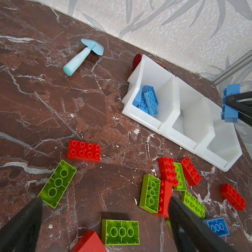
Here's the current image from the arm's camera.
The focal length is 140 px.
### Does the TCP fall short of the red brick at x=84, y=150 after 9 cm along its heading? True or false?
true

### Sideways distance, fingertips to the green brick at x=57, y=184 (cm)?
7.5 cm to the left

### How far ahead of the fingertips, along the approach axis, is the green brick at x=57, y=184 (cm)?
10.7 cm

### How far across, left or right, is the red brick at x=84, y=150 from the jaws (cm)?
3.7 cm to the left

